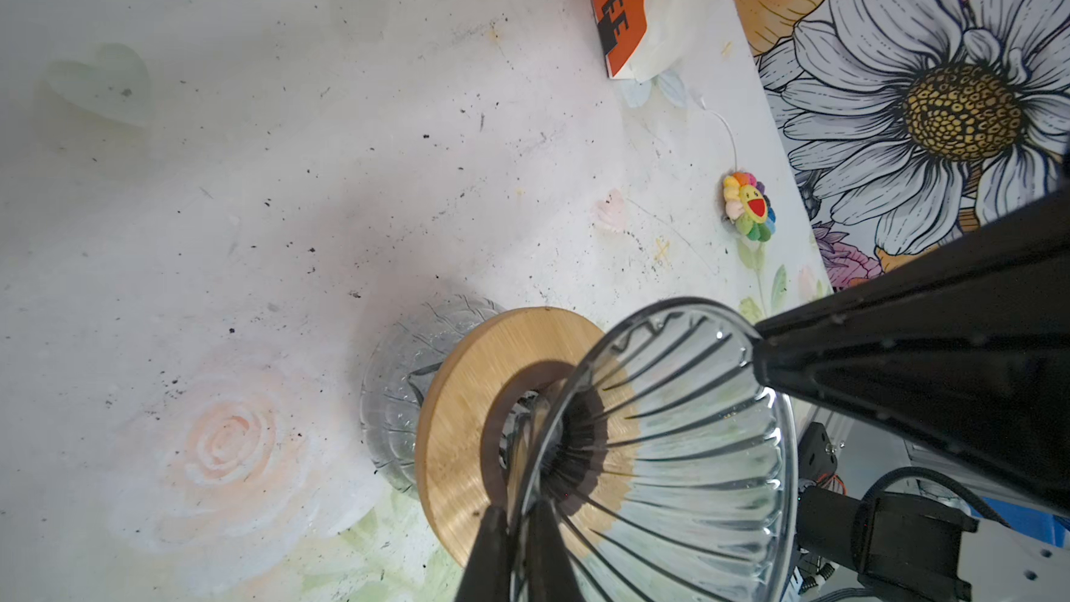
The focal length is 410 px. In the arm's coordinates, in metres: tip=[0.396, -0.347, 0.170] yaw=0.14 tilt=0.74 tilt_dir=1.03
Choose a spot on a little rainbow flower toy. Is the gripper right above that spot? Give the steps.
Little rainbow flower toy: pixel (748, 206)
Spot straight below the gripper: (441, 469)
Error right in the picture ≈ 0.344 m
Error up in the picture ≈ 0.156 m
Picture right, in the arm's axes = (cos(yaw), sin(yaw)) = (cos(0.14), sin(0.14)) = (0.990, 0.140)
Picture up, in the arm's axes = (-sin(yaw), cos(yaw)) = (-0.140, 0.990)
Move = error right · picture right + error up · picture up = 0.344 · (0.990, 0.140) + 0.156 · (-0.140, 0.990) = (0.319, 0.203) m
New position = tip + move = (0.396, -0.347) + (0.319, 0.203) = (0.715, -0.144) m
Length of the move = √(0.319² + 0.203²) = 0.378 m
Lined up (within 0.02 m)? 0.378 ≥ 0.02, so no
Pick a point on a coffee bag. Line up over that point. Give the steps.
Coffee bag: pixel (650, 11)
Spot straight below the gripper: (441, 469)
Error right in the picture ≈ 0.167 m
Error up in the picture ≈ 0.250 m
Picture right, in the arm's axes = (cos(yaw), sin(yaw)) = (cos(0.14), sin(0.14)) = (0.990, 0.140)
Picture up, in the arm's axes = (-sin(yaw), cos(yaw)) = (-0.140, 0.990)
Move = error right · picture right + error up · picture up = 0.167 · (0.990, 0.140) + 0.250 · (-0.140, 0.990) = (0.130, 0.271) m
New position = tip + move = (0.396, -0.347) + (0.130, 0.271) = (0.526, -0.076) m
Length of the move = √(0.130² + 0.271²) = 0.301 m
Lined up before moving (within 0.02 m)? 0.301 ≥ 0.02, so no
